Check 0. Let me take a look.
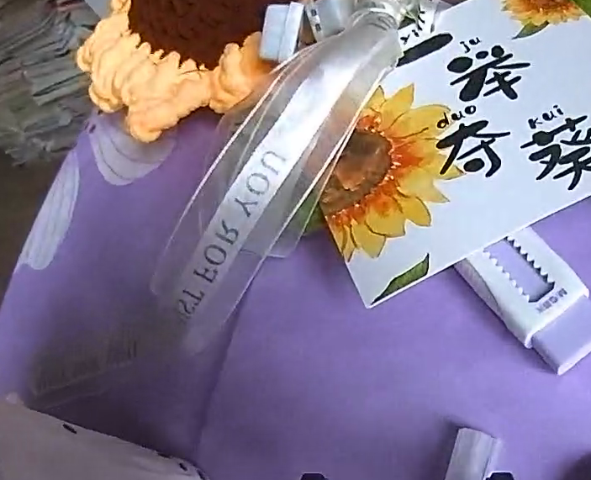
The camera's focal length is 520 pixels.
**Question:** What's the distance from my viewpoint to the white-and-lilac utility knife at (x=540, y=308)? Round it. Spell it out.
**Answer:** Thirteen centimetres

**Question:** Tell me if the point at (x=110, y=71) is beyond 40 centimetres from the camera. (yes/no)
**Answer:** No

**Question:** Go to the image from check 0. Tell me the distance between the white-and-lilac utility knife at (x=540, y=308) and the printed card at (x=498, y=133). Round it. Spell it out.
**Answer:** Five centimetres

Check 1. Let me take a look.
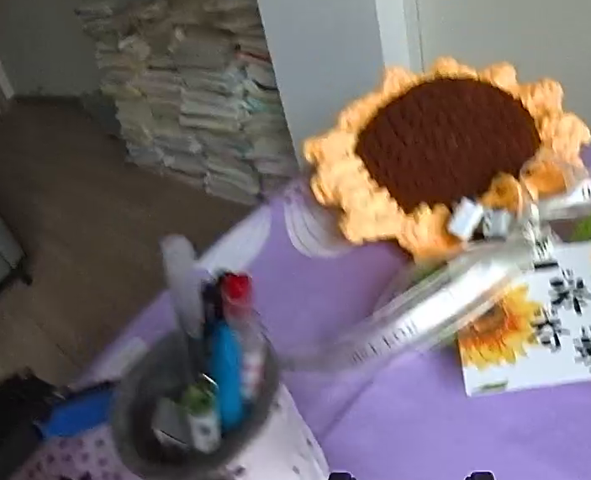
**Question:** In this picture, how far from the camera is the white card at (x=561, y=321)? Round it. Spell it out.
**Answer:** Twenty-five centimetres

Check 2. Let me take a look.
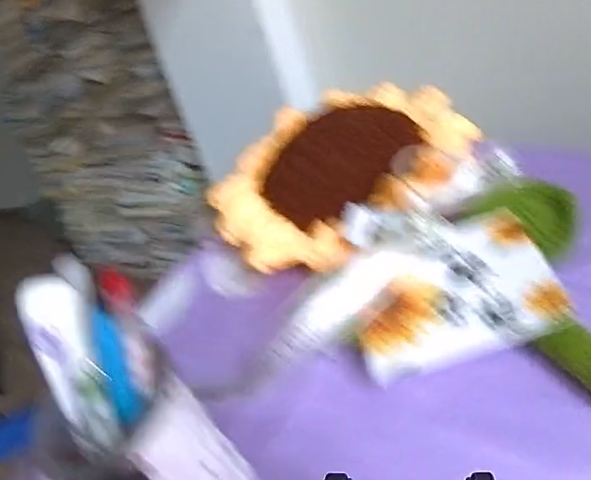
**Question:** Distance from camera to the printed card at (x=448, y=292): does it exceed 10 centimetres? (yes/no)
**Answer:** Yes

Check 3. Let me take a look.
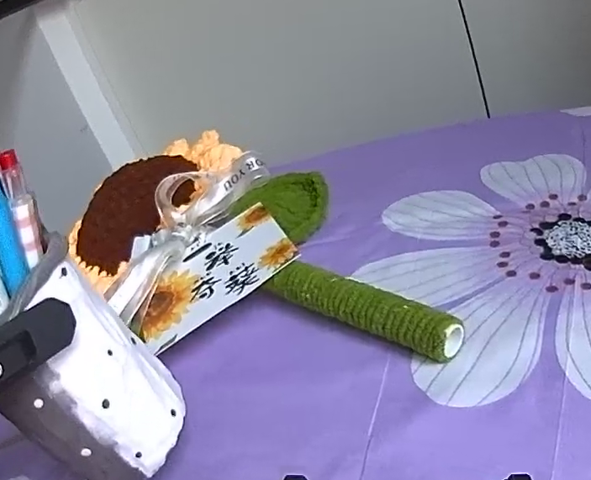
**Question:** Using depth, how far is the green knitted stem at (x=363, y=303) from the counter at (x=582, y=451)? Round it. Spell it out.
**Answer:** Thirteen centimetres

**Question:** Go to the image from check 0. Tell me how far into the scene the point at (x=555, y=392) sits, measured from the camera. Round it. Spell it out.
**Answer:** Thirteen centimetres

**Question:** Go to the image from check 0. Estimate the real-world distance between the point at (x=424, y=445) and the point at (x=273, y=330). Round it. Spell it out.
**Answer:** Seven centimetres

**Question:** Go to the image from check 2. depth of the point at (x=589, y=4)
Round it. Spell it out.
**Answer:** Forty-nine centimetres

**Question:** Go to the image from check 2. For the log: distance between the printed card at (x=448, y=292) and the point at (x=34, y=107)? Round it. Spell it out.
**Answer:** One hundred forty-three centimetres

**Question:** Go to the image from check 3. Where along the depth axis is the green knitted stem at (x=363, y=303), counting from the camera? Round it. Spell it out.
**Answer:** Twenty-six centimetres

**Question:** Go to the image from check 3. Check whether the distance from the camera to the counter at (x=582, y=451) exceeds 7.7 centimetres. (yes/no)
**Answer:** Yes

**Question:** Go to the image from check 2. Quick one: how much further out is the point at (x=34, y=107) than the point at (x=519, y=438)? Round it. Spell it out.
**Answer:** One hundred twelve centimetres

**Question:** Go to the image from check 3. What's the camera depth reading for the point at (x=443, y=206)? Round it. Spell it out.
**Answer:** Thirty-five centimetres

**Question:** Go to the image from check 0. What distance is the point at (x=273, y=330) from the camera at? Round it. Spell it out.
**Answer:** Eighteen centimetres

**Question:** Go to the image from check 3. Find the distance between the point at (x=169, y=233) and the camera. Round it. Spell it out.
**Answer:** Thirty-eight centimetres

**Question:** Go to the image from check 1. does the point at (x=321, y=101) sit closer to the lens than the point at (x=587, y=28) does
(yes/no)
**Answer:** No

